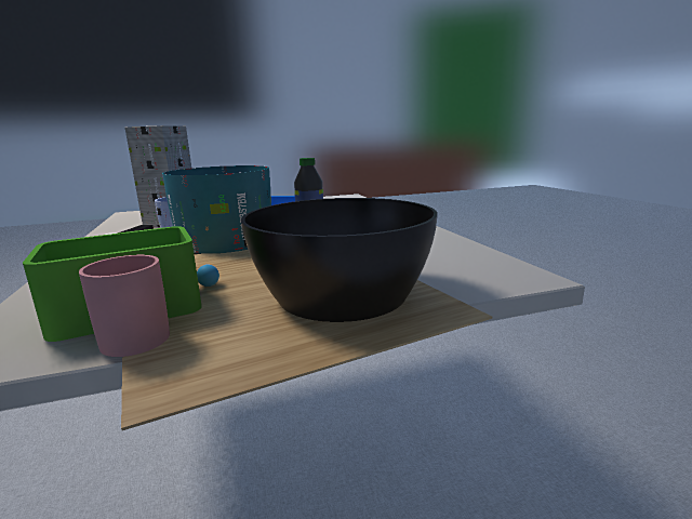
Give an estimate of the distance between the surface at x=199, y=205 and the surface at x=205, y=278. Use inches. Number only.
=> 7.4
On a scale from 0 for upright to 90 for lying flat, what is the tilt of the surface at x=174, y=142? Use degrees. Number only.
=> 0
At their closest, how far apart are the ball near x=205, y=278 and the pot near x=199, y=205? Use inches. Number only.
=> 5.7
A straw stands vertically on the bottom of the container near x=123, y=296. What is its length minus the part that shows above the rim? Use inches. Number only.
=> 2.8
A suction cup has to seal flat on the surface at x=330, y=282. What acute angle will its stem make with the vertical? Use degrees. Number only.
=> 72
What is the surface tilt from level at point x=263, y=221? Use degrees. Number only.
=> 82
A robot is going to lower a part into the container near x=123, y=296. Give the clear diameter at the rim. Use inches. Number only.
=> 2.4
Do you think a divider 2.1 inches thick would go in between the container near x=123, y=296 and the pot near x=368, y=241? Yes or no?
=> yes
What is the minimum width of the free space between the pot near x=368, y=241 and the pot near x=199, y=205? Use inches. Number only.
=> 6.2
